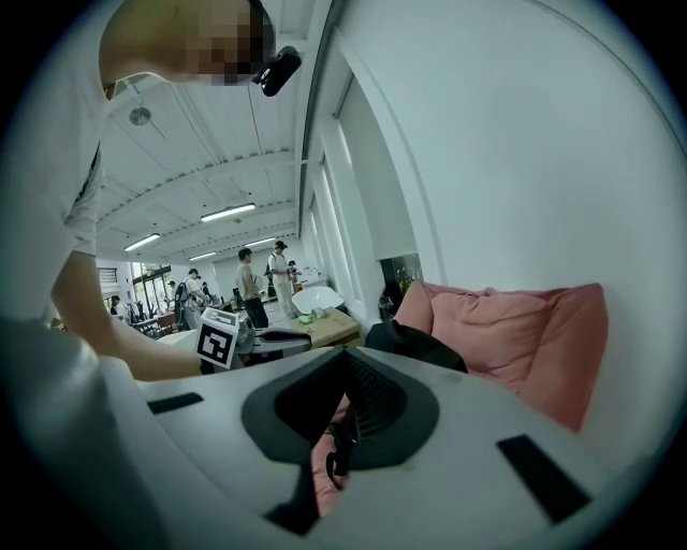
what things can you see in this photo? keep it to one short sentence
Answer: there's a pink cushioned seat, a dark bag, a white basin on a wooden table, a marker cube, ceiling lights and several people.
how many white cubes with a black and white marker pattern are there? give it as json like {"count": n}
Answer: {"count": 1}
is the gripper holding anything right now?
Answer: no, it doesn't look like the gripper is holding anything.
Need to know how much deeper pixel (336, 125) is than the backpack at (413, 342). Answer in a sentence.
Answer: The gap is 1.094 metres.
Can you tell how far pixel (244, 170) is from the camera? Tell me briefly.
Answer: Around 2.014 metres.
